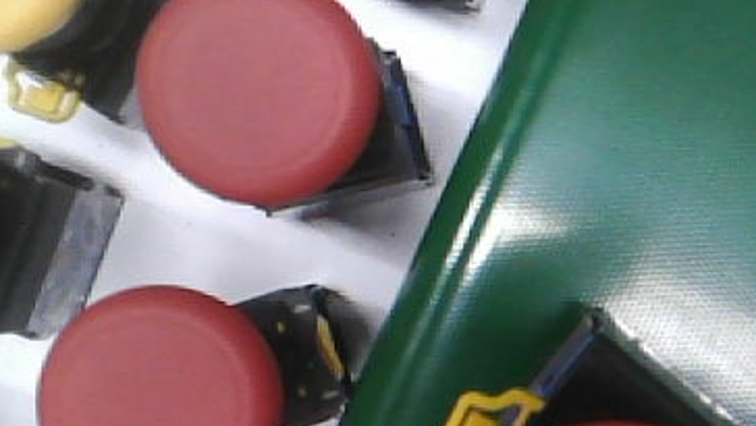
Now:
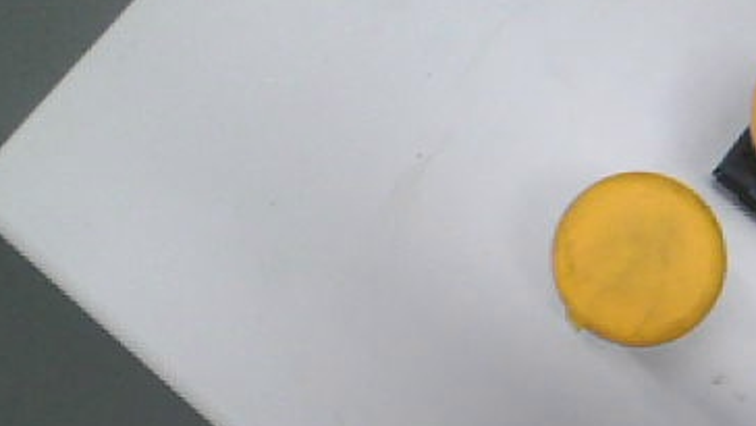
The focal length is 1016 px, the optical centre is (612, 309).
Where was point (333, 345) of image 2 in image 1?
out of view
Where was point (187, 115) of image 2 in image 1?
out of view
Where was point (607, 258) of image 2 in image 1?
out of view
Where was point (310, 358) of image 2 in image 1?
out of view
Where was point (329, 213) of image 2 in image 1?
out of view
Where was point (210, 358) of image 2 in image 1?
out of view
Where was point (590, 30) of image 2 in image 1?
out of view
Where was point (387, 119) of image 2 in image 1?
out of view
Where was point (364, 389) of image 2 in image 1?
out of view
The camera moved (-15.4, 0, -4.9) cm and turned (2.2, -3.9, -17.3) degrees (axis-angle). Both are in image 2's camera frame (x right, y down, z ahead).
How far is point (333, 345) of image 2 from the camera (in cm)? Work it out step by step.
In image 1: out of view, so can't triangulate
Depth ≈ 29.3 cm
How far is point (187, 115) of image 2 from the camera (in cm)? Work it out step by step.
In image 1: out of view, so can't triangulate
Depth ≈ 29.4 cm
